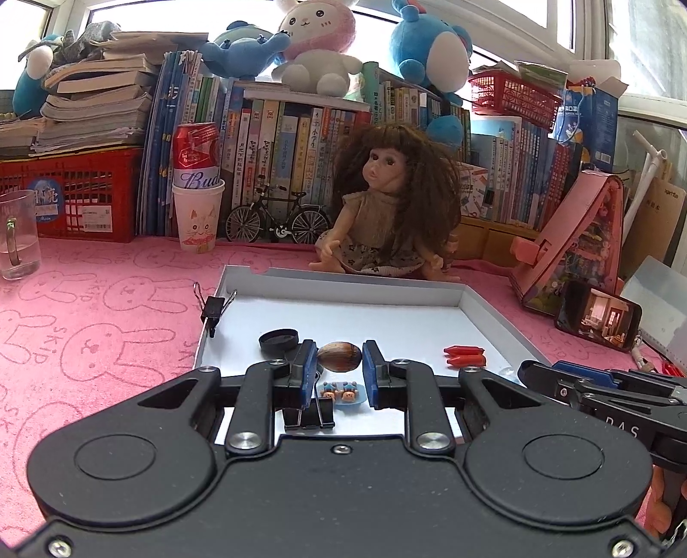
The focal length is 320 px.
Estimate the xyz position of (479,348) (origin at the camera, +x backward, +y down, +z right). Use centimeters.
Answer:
(-30.0, 8.0, 14.1)

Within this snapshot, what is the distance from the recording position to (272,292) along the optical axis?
34.3 centimetres

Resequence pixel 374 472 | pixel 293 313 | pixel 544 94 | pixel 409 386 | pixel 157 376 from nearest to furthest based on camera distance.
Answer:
pixel 374 472
pixel 409 386
pixel 157 376
pixel 293 313
pixel 544 94

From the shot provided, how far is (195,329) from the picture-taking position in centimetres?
26.7

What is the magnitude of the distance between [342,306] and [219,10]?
674 mm

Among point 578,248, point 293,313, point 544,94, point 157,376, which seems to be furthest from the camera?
point 544,94

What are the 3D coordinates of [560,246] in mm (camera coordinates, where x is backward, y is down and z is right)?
(-398, -37, 327)

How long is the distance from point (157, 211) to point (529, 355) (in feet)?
1.77

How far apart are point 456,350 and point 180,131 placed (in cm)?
41.8

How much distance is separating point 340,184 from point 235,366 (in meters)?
0.33

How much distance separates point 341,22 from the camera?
457 mm

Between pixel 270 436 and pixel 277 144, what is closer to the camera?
pixel 270 436

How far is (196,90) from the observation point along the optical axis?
1.278 ft

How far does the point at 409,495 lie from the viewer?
0.147 feet

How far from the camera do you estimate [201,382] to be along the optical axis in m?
0.09

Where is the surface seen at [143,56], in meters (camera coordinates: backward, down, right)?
(-0.318, -0.309, -0.287)

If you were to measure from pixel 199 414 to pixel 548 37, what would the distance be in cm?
104.2

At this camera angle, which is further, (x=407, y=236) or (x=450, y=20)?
(x=450, y=20)

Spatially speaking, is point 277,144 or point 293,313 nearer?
point 293,313

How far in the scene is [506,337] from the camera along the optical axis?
1.016 ft

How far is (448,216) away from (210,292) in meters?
0.33

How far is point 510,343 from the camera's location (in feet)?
0.99

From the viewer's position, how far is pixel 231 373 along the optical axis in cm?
22.3
